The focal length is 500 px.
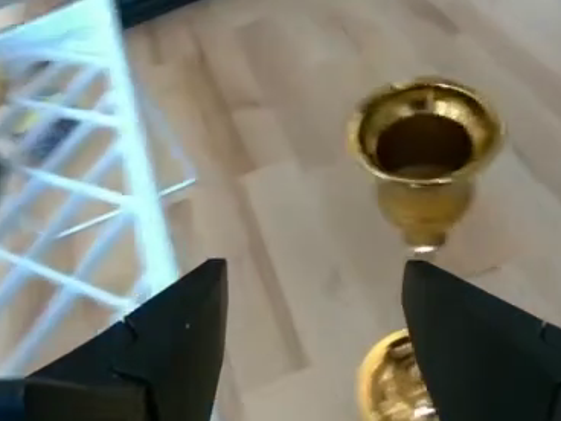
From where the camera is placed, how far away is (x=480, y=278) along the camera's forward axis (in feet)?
0.94

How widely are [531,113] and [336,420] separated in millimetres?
248

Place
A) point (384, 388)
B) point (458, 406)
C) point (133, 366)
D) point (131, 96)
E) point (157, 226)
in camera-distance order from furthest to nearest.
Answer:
1. point (384, 388)
2. point (131, 96)
3. point (157, 226)
4. point (458, 406)
5. point (133, 366)

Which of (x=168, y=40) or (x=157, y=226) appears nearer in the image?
(x=157, y=226)

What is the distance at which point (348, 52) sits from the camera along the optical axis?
43.6 cm

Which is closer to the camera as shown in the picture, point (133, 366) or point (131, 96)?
point (133, 366)

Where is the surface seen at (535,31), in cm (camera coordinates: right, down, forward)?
(20.7, -14.6, 39.7)

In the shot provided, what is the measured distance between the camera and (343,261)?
31.4cm

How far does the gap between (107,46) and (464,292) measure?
0.22 m

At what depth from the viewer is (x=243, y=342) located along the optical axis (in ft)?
0.97

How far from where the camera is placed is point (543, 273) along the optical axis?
0.920 ft

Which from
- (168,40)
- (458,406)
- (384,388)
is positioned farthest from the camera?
(168,40)

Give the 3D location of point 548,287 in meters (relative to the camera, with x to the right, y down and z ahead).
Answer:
(0.148, 0.042, 0.276)

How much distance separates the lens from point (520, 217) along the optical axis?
30.4 centimetres

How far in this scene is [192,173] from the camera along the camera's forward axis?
1.275 feet

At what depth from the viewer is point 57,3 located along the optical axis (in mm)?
623

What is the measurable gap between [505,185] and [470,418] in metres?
0.27

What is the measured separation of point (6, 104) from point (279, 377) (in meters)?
0.20

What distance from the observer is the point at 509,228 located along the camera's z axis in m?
0.30

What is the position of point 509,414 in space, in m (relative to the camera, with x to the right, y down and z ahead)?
(0.032, 0.028, 0.069)

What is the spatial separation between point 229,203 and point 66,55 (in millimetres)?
150

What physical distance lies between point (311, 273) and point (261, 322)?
4.4 centimetres
